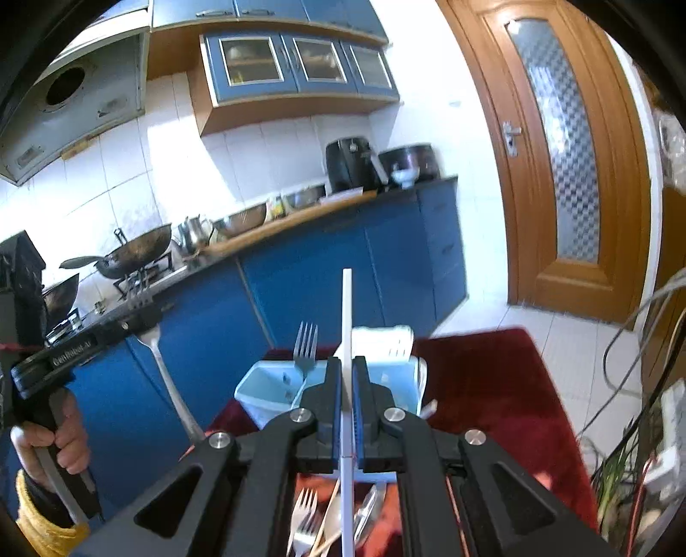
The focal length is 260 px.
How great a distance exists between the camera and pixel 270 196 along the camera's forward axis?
120.6 centimetres

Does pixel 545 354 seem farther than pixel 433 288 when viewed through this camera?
No

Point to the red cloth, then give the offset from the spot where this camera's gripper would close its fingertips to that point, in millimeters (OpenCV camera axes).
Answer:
[493, 385], offset (223, 95, 204)

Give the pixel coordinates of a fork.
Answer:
(160, 372)

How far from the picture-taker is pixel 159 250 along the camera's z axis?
695 mm

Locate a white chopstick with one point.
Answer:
(347, 312)

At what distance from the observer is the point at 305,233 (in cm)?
79.8

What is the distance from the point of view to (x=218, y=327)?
2.192 ft

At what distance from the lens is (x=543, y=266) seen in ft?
3.725

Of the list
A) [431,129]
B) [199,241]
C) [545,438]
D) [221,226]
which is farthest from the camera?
[431,129]

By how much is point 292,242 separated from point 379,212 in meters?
0.399

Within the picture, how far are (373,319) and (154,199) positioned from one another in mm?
1083

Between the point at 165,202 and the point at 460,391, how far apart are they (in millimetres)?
1223

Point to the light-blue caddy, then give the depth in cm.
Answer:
(273, 388), 31.5 cm

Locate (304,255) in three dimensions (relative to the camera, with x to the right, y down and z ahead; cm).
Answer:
(-12.4, -13.1, 80.9)

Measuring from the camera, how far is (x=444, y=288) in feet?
4.619

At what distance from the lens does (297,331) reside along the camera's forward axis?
839 millimetres

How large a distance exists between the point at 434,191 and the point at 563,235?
2.432 ft

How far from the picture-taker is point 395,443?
0.071 meters

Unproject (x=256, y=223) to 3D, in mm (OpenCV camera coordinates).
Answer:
(-298, -252, 835)

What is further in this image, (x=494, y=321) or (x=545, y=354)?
(x=494, y=321)
